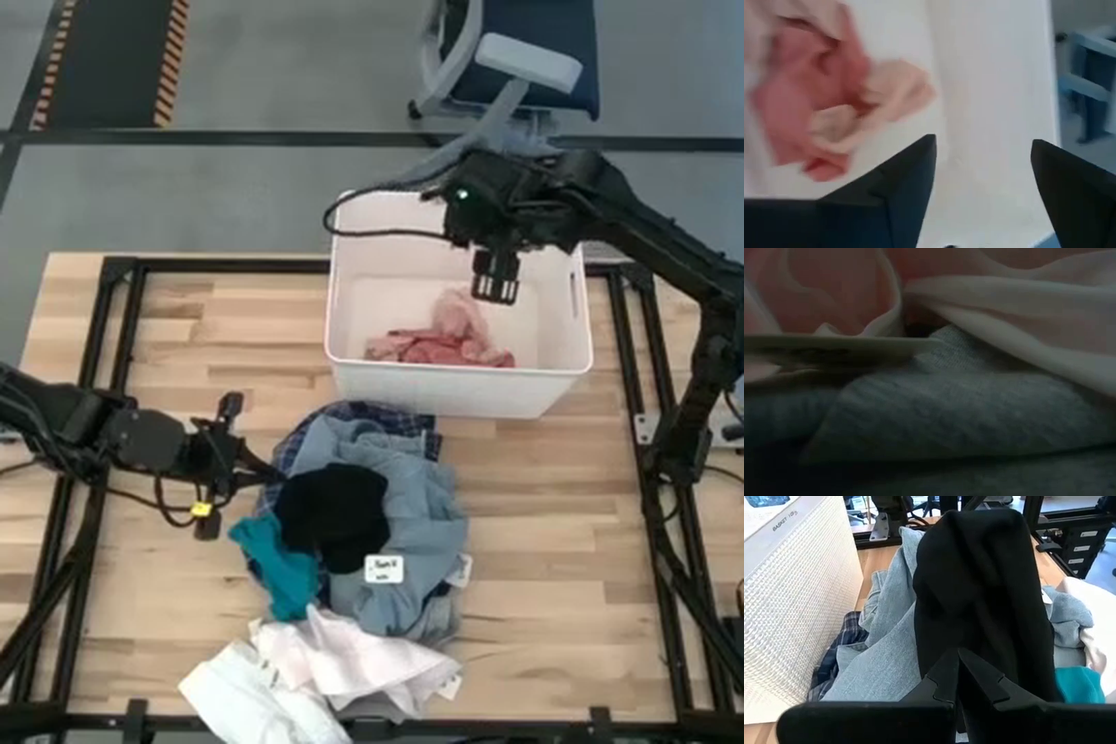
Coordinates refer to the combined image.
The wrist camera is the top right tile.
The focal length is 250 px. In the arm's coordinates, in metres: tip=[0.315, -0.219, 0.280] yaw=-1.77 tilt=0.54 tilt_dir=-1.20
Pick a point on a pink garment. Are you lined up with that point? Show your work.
Pink garment: pixel (814, 104)
Going straight down, the gripper lands at: (883, 112)
Error right in the picture ≈ -0.082 m
Error up in the picture ≈ 0.012 m
Picture right, in the arm's axes = (cos(yaw), sin(yaw)) = (cos(-1.77), sin(-1.77)) = (-0.198, -0.980)
Picture up, in the arm's axes = (-sin(yaw), cos(yaw)) = (0.980, -0.198)
Move = error right · picture right + error up · picture up = -0.082 · (-0.198, -0.980) + 0.012 · (0.980, -0.198) = (0.028, 0.078) m
Target = tip + move = (0.315, -0.219) + (0.028, 0.078) = (0.343, -0.141) m
Length of the move = √(0.028² + 0.078²) = 0.083 m
Lined up (within 0.02 m)? 0.083 ≥ 0.02, so no
